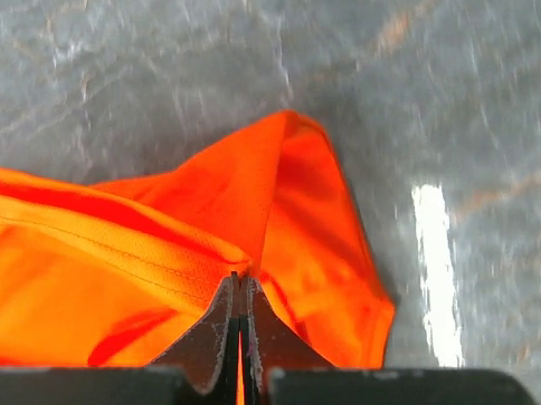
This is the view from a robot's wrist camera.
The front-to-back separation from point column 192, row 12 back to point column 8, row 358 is 0.065 m.
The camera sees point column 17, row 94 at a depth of 0.302 m.
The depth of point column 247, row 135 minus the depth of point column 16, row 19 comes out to -0.052 m.
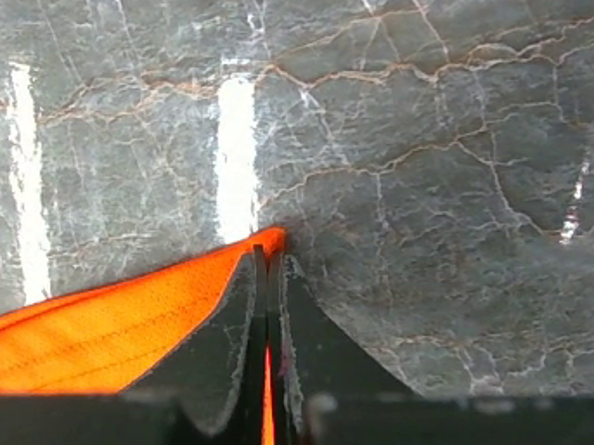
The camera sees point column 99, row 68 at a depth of 0.151 m.
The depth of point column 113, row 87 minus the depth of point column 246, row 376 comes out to 0.066 m.
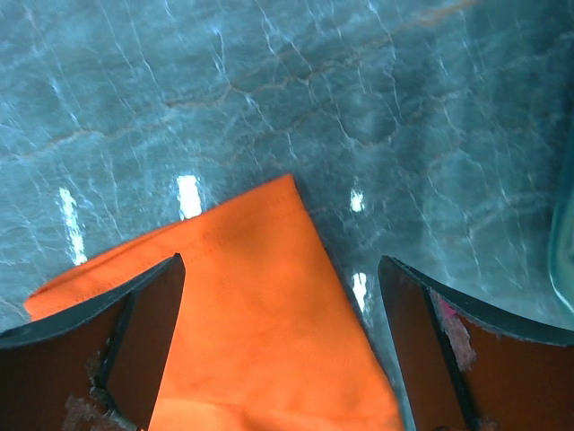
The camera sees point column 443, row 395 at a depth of 0.092 m.
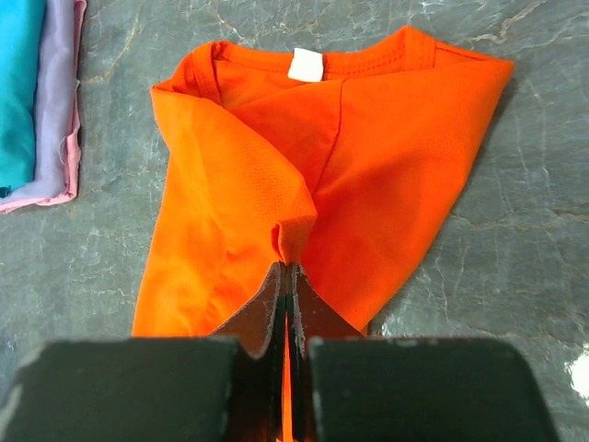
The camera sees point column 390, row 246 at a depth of 0.187 m.
